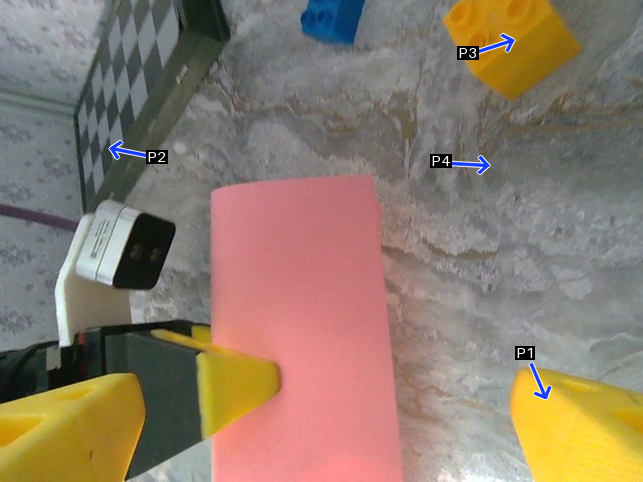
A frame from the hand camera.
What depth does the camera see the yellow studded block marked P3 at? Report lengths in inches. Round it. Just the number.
6
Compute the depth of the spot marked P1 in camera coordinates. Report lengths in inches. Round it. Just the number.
3
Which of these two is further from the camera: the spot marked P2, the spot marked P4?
spot marked P2
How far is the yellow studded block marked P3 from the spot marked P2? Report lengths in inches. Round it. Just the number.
19
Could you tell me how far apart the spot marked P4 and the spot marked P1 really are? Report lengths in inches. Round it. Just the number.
5
